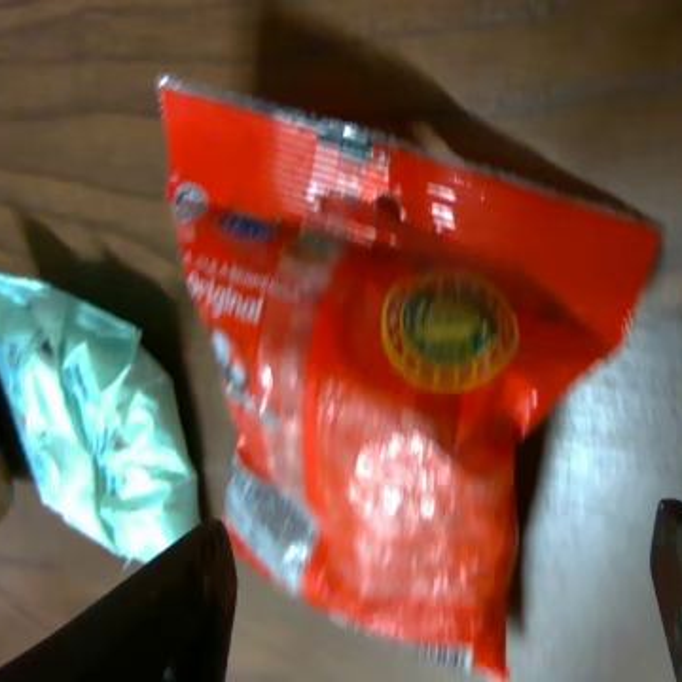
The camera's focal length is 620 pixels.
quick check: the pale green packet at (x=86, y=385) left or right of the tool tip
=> left
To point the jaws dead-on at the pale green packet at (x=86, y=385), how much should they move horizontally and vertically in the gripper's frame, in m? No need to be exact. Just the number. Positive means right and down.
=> [-0.11, 0.03]
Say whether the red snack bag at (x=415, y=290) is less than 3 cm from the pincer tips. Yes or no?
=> No
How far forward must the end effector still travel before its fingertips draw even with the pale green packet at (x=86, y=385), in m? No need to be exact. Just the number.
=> 0.11
